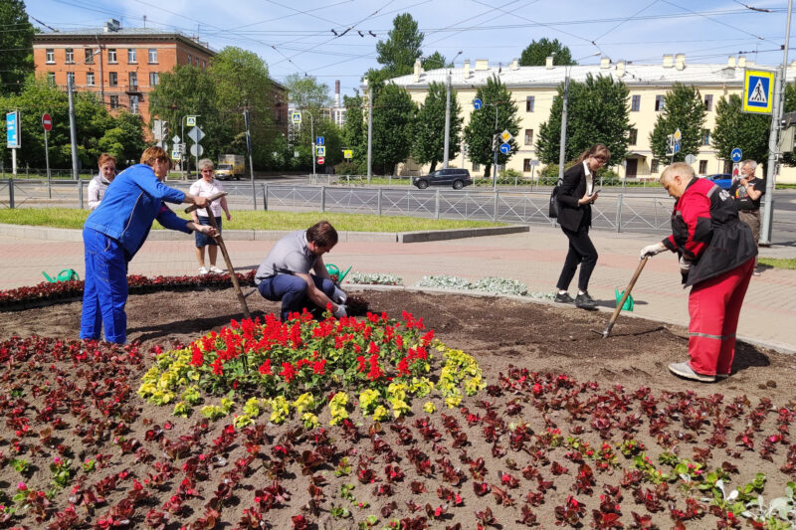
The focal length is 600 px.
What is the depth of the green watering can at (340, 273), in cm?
778.1
